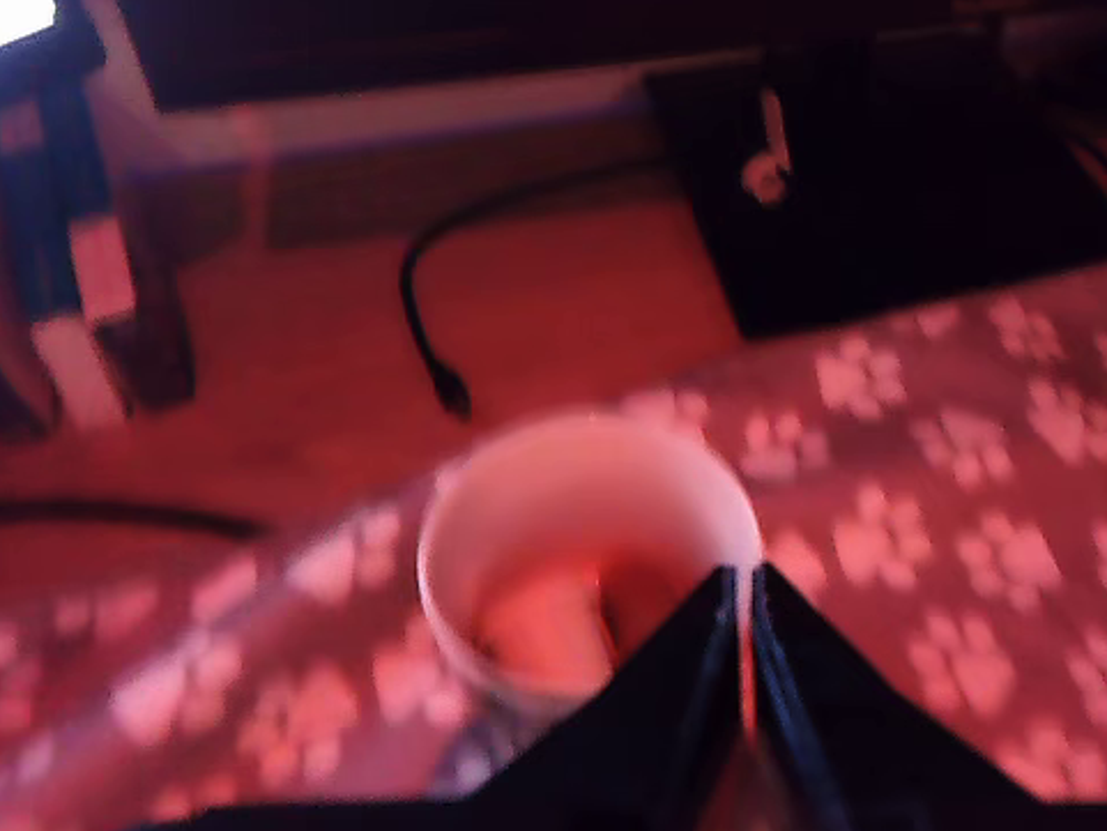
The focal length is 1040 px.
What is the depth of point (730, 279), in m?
0.41
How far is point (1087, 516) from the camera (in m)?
0.35
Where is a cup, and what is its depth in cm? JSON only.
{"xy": [571, 509], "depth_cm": 29.3}
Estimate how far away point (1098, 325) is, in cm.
40.0
